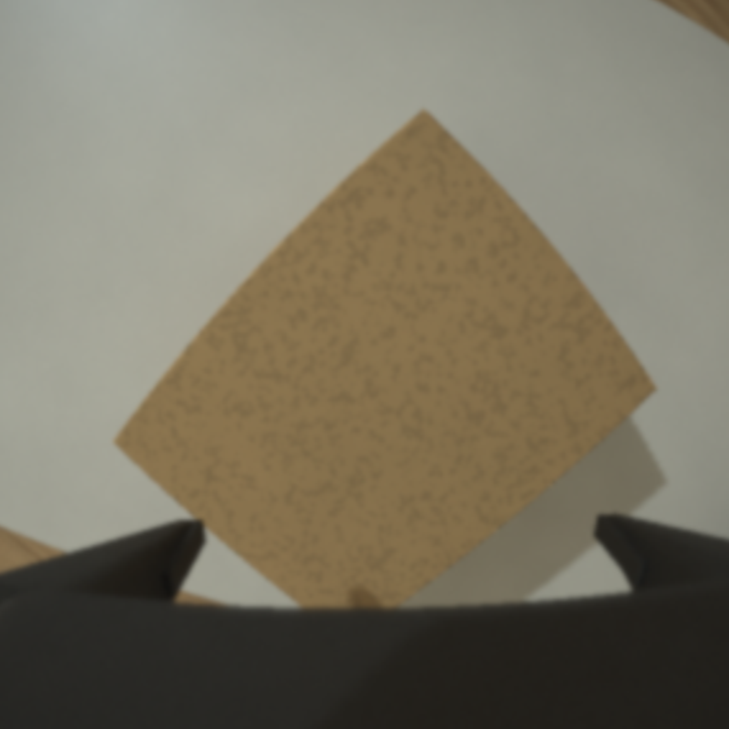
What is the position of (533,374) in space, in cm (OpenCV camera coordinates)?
(4.9, 0.2, 14.1)

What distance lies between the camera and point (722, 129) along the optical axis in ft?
0.561

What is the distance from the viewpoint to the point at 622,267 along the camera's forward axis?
186 mm

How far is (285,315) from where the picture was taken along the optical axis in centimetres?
14.0

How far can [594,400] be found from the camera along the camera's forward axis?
0.465 feet

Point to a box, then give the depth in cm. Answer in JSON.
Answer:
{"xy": [387, 382], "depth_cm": 14.3}

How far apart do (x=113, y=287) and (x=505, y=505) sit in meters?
0.174

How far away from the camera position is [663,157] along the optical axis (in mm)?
176

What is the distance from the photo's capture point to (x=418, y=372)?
0.142 m

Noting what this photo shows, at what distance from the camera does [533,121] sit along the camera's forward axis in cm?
17.6

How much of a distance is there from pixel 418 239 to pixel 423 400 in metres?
0.045

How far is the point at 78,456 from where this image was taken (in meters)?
0.208

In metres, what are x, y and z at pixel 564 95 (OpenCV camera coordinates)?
(0.078, -0.111, 0.173)

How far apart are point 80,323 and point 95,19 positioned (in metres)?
0.142
